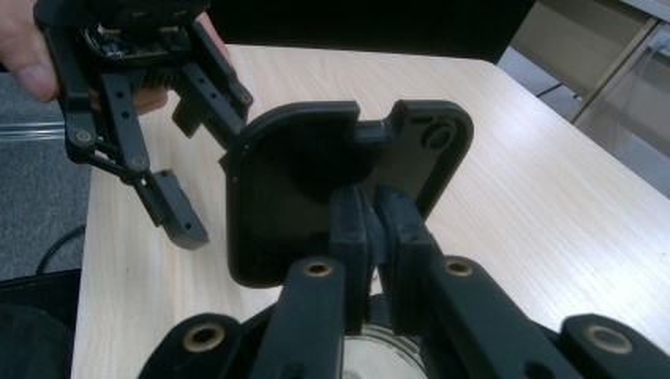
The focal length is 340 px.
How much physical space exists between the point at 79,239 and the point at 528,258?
1.049 metres

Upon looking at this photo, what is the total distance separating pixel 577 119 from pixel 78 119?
1.628m

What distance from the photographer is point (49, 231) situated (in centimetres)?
90.8

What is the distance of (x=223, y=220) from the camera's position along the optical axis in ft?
0.829

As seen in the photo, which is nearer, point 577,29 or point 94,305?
point 94,305

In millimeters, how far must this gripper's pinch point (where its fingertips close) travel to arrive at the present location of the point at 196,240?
91

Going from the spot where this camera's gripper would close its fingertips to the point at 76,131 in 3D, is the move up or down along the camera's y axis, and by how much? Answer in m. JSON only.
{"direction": "up", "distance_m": 0.031}

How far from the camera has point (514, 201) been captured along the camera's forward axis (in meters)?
0.340

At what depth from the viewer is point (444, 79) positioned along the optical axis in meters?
0.502

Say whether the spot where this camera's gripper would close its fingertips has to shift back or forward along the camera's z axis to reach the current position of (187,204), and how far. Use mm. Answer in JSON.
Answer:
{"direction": "forward", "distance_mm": 50}

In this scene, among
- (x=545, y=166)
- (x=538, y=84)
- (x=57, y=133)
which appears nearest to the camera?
(x=545, y=166)

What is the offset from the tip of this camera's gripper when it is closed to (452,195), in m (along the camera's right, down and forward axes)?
(0.104, -0.001, 0.215)

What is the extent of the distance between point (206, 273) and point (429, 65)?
0.450 meters

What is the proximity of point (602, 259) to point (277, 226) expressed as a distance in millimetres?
339

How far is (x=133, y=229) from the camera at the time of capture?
23.0 centimetres

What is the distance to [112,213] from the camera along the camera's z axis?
0.235 m

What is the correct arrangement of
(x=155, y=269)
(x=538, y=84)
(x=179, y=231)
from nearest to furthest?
(x=179, y=231), (x=155, y=269), (x=538, y=84)

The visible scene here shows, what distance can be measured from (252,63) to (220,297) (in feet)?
0.974

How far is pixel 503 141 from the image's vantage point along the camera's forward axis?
416 millimetres

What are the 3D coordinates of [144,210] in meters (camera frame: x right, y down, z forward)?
(-0.134, 0.015, 0.241)

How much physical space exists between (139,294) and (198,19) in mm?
166

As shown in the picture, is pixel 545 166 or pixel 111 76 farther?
pixel 545 166

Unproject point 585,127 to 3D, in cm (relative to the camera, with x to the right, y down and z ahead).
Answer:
(98.0, -24.3, 133.0)

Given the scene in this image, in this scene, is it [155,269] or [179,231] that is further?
[155,269]

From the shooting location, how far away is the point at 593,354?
0.166 feet

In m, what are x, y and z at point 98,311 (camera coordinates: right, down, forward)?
(-0.132, 0.069, 0.191)

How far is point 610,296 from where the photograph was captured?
281 mm
